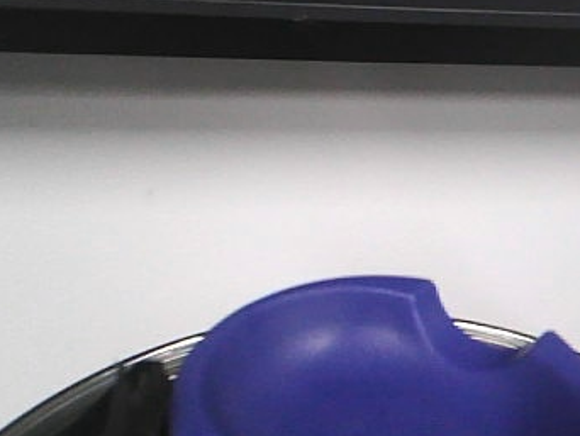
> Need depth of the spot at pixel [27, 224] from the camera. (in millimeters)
That's 404 millimeters.
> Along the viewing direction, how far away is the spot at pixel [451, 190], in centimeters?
The spot at pixel [451, 190] sits about 42.5 centimeters away.
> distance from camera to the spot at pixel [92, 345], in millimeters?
It's roughly 426 millimeters from the lens.
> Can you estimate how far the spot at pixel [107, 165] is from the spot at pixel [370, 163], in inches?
roughly 4.9 inches
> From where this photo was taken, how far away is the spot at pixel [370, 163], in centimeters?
That's 41.6 centimeters.
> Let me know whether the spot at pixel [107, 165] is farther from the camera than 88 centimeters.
No.
